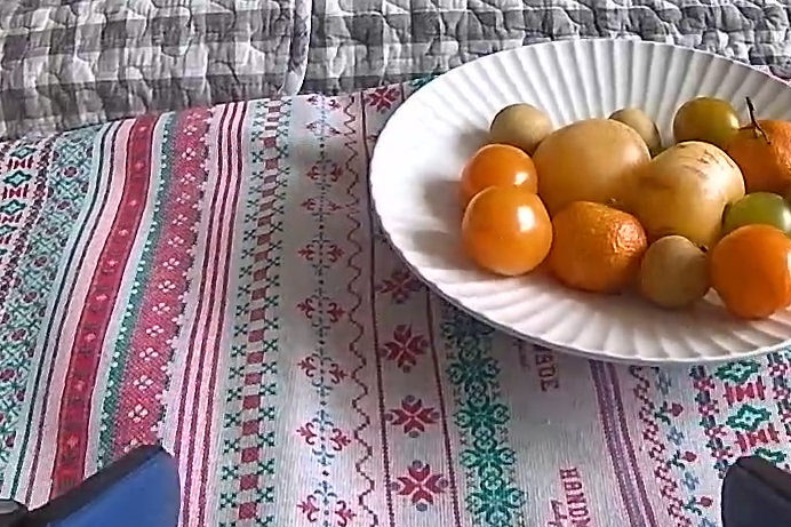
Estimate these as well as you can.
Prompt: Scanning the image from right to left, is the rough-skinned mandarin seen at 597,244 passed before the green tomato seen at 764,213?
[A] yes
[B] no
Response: B

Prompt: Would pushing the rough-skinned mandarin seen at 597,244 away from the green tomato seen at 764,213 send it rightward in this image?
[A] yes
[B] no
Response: B

